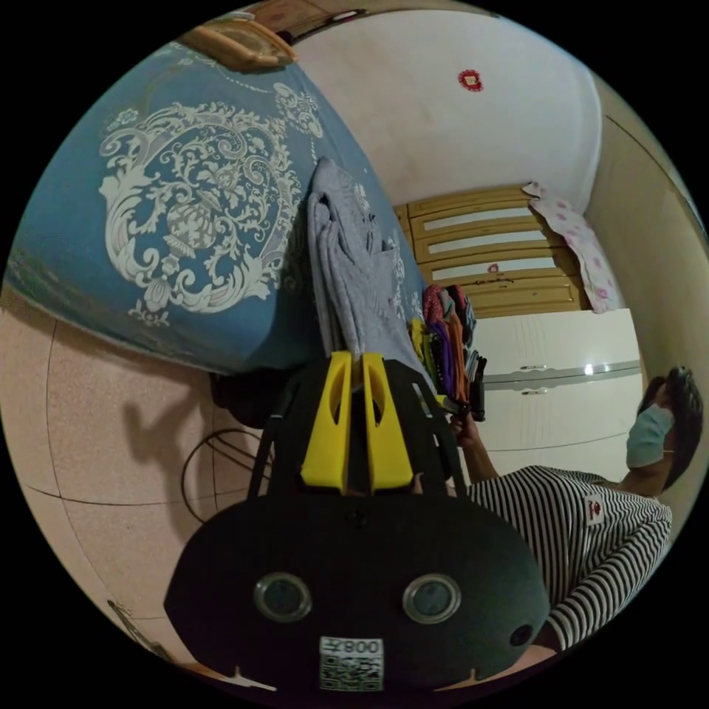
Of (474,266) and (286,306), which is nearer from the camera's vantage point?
(286,306)

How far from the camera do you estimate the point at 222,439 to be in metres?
0.759

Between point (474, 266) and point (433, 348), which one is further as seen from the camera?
point (474, 266)

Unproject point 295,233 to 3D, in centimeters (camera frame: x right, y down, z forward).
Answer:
(-13.2, -26.9, 38.0)

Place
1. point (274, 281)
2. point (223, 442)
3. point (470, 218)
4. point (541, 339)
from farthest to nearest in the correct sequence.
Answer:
point (470, 218), point (541, 339), point (223, 442), point (274, 281)

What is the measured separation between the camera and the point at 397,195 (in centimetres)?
255.6

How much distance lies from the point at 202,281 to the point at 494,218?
3222 mm

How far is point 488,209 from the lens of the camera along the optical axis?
6.672ft

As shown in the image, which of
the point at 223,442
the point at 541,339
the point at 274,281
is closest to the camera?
the point at 274,281

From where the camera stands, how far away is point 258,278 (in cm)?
30.1

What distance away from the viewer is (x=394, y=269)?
1.016 m

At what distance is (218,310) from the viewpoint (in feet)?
0.790

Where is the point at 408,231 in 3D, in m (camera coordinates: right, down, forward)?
(0.714, -1.842, 2.575)

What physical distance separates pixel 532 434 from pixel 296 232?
2226 millimetres

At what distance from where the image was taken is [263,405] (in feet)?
1.684

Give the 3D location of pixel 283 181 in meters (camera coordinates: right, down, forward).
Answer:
(-0.166, -0.402, 0.343)

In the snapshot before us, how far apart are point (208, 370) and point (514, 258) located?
290.1 cm

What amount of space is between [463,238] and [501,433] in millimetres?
2305

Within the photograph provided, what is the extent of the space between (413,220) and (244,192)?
3080 millimetres

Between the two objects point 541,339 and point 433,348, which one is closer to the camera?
point 433,348

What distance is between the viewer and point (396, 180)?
2.279m

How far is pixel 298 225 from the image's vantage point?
0.388 metres

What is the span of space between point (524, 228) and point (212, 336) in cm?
323.0
